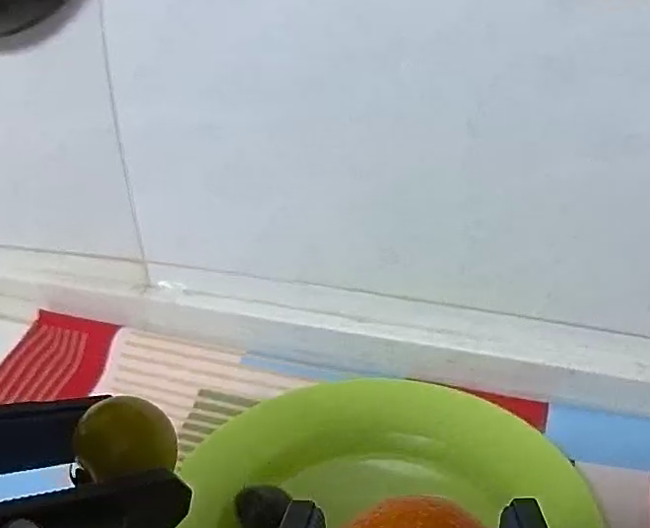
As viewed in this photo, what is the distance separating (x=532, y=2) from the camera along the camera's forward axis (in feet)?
0.792

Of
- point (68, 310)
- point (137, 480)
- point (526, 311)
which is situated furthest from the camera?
point (68, 310)

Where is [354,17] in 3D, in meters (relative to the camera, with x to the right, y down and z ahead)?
(0.011, -0.119, 0.275)

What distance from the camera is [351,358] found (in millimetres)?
360

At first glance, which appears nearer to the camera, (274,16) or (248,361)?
(274,16)

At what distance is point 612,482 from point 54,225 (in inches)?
15.99

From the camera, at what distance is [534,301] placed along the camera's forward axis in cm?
31.7

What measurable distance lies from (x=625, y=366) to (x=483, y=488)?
0.107 meters

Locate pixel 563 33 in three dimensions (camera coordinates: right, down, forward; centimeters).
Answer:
(10.2, -10.7, 24.4)

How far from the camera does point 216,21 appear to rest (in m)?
0.299

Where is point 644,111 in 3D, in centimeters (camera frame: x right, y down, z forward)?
(14.3, -7.5, 24.6)

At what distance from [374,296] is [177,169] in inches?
5.52

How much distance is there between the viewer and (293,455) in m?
0.312

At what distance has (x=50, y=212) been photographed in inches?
16.25

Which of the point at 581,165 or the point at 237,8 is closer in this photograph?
the point at 581,165

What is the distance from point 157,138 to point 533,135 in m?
0.212

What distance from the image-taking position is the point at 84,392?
38.1 cm

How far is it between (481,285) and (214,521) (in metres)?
0.188

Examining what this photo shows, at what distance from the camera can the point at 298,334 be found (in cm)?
36.7

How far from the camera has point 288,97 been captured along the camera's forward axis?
0.308m

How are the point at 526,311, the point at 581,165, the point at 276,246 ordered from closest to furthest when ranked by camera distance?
the point at 581,165 → the point at 526,311 → the point at 276,246

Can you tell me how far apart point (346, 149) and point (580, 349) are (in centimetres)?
16.9
